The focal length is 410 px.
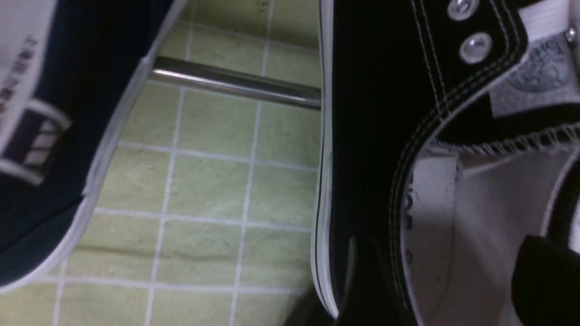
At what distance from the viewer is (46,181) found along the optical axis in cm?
12.8

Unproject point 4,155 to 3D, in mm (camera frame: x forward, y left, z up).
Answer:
(116, 82, 4)

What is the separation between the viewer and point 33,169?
12.3 centimetres

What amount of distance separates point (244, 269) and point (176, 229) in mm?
48

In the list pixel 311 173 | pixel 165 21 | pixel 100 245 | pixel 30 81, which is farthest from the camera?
pixel 311 173

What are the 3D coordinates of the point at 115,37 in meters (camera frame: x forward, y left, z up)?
(0.142, 0.061, 0.045)

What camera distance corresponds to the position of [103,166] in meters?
0.150

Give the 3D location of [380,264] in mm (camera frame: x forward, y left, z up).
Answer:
(98, -21, -23)

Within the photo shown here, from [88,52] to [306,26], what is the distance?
172 millimetres

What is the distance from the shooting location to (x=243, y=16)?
0.267 m

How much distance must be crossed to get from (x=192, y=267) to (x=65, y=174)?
127 mm

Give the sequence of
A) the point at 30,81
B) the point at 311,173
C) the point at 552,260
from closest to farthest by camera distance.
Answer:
the point at 552,260 → the point at 30,81 → the point at 311,173

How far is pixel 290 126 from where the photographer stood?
26.8 cm

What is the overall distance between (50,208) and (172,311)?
0.432 feet

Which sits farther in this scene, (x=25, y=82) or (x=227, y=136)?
(x=227, y=136)

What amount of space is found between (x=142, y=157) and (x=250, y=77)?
0.092 m

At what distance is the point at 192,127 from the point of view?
0.254 metres

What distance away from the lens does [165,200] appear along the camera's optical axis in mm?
247

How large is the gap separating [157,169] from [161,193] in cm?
1.5

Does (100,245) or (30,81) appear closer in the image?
(30,81)

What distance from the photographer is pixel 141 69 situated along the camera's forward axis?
0.521 ft

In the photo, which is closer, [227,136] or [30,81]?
[30,81]

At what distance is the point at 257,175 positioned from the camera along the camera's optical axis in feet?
0.854
